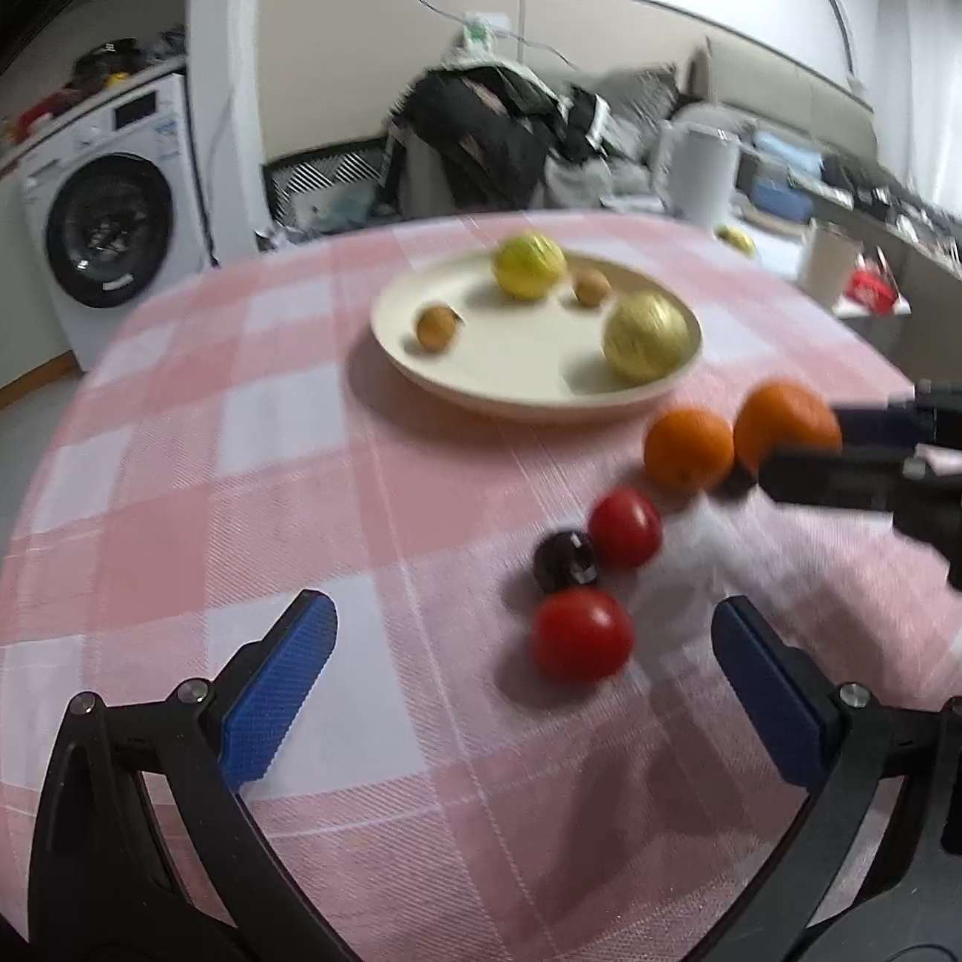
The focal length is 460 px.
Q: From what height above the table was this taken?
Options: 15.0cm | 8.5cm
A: 15.0cm
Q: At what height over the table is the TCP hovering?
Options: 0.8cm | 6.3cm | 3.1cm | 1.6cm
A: 3.1cm
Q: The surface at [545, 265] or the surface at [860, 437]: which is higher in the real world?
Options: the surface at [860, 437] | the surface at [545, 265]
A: the surface at [860, 437]
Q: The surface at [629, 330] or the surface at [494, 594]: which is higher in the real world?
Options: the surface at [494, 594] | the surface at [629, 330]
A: the surface at [629, 330]
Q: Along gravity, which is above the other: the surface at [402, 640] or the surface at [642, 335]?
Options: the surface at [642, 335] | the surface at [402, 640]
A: the surface at [642, 335]
